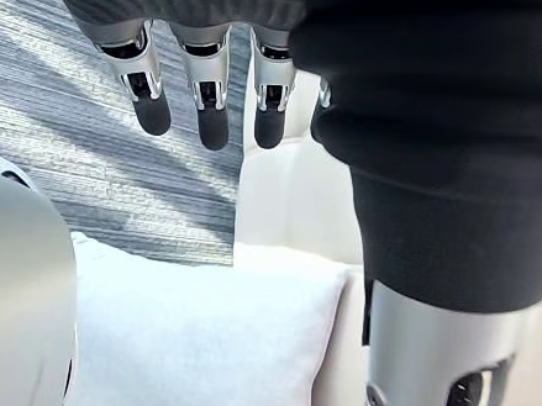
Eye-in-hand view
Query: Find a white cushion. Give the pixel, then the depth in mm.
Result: (194,368), 412 mm
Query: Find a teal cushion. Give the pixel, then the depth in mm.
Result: No teal cushion visible.
